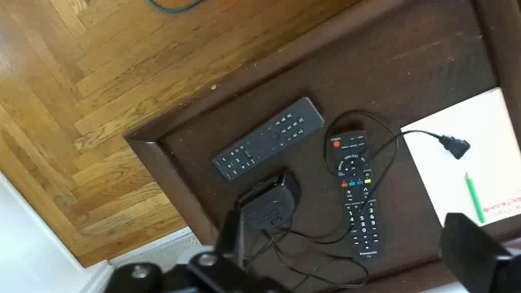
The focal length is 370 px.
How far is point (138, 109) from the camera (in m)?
1.26
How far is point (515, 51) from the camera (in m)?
0.42
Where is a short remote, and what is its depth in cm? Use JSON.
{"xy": [296, 121], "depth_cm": 48.7}
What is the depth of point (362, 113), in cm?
49.2
